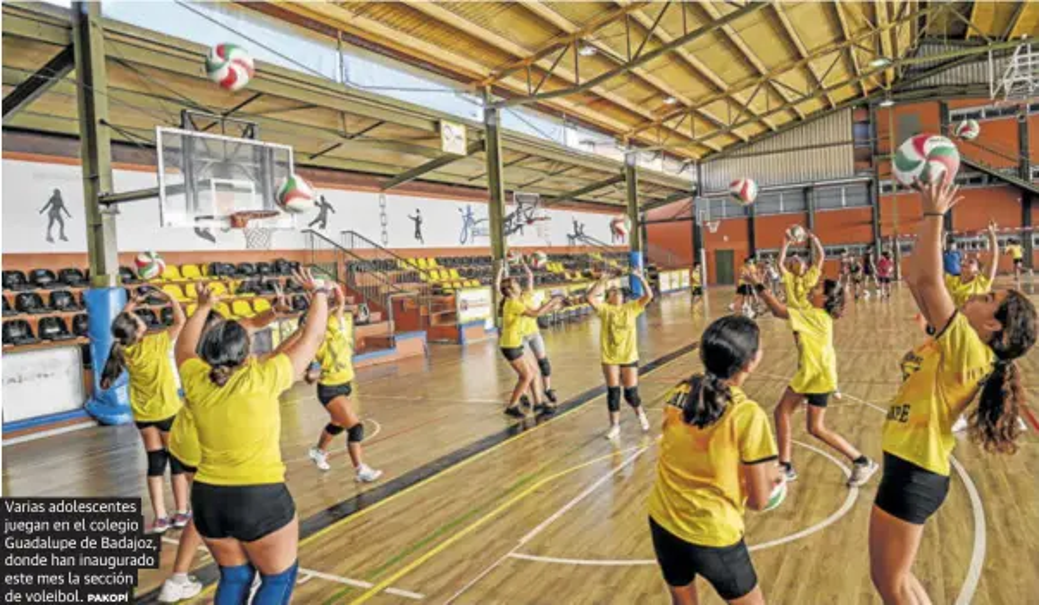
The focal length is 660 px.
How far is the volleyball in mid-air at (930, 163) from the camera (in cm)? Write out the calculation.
Opposite edges: (891, 160), (960, 160)
Real size: about 29.9 cm
Size in the image = 960 - 891 = 69 px
Depth = focal length * real size / size in the image = 660 * 29.9 / 69 = 286.0 cm
